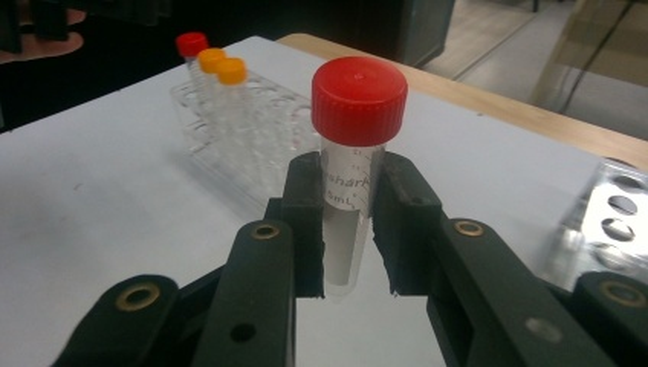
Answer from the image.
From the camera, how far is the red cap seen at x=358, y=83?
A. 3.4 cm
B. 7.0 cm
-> B. 7.0 cm
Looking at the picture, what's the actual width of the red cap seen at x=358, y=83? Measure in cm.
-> 1.9 cm
